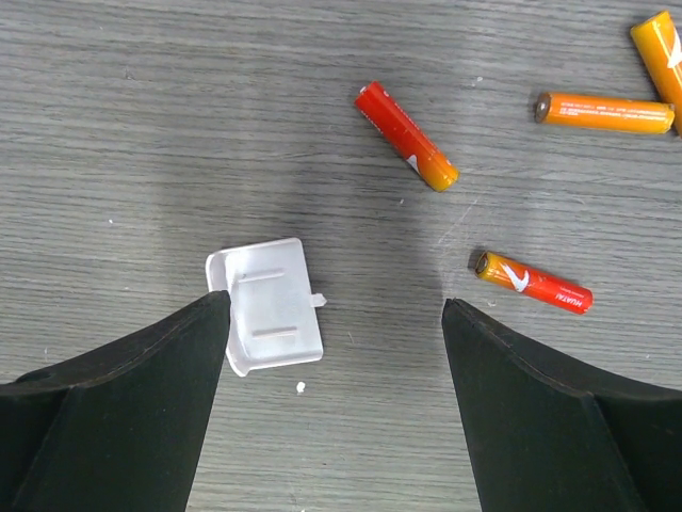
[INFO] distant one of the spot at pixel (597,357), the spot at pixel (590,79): The spot at pixel (597,357).
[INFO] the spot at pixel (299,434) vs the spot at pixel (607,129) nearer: The spot at pixel (607,129).
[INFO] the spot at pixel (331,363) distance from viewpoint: 16.6 cm.
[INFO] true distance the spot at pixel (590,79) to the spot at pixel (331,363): 13.9 cm.
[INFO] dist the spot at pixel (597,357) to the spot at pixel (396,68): 13.7 cm.
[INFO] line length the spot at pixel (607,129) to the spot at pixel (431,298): 8.4 cm.
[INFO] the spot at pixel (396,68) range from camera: 14.1 cm.
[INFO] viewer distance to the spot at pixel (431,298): 16.0 cm.
